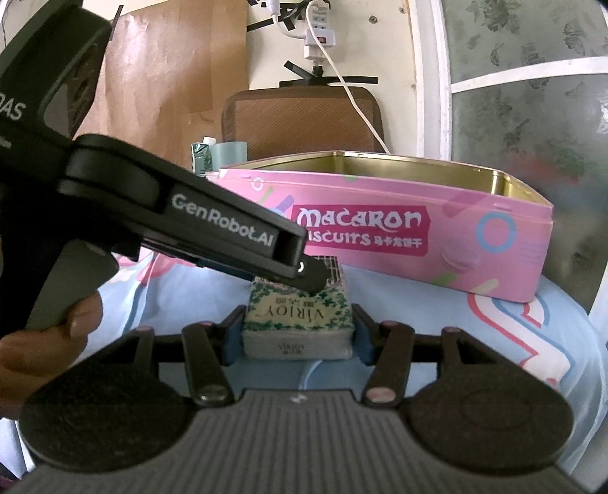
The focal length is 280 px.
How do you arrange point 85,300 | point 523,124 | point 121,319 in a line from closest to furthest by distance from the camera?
point 85,300, point 121,319, point 523,124

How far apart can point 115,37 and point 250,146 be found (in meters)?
0.55

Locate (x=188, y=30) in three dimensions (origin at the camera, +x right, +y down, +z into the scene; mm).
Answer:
(-266, -524, 517)

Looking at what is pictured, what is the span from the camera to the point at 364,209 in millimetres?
196

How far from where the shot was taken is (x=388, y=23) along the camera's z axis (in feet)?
1.73

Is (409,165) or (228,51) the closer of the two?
(409,165)

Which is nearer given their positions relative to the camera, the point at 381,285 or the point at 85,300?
the point at 85,300

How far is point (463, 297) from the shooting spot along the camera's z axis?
0.549ft

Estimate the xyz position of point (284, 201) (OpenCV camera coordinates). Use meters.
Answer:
(-0.009, -0.033, 0.231)

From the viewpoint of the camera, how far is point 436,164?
1.355 feet

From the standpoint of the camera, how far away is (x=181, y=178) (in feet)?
0.22

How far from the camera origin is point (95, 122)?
60.2 cm

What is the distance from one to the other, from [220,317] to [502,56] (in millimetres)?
557

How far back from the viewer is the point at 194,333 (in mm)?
83

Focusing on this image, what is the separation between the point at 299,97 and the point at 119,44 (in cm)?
54.8

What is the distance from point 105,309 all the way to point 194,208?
14.9cm

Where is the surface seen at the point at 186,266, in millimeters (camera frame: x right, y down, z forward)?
(-90, 21, 220)

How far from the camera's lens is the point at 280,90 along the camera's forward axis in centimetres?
57.9

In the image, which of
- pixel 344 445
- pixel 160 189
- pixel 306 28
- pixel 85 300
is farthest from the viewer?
pixel 306 28

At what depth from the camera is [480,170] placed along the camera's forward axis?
37.0 cm

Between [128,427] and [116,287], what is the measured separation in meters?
0.18

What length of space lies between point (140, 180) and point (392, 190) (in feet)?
0.52

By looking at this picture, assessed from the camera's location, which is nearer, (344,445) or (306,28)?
(344,445)
